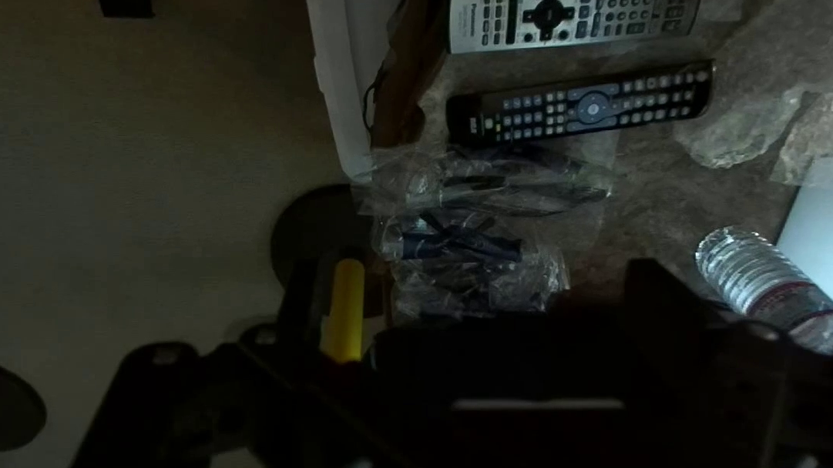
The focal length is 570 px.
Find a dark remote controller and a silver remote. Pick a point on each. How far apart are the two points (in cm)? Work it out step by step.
Dark remote controller: pixel (581, 105), depth ≈ 45.8 cm
Silver remote: pixel (575, 11), depth ≈ 42.2 cm
Gap in the image plane ≈ 6.6 cm
Depth gap = 45.8 − 42.2 = 3.6 cm
Total distance = √(gap in the image plane² + depth gap²) = √(6.6² + 3.6²) = 7.5 cm
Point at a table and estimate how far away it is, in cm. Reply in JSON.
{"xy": [651, 222], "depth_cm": 54.1}
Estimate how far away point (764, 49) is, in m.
0.452
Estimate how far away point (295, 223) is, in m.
1.206
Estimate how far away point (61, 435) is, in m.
1.561
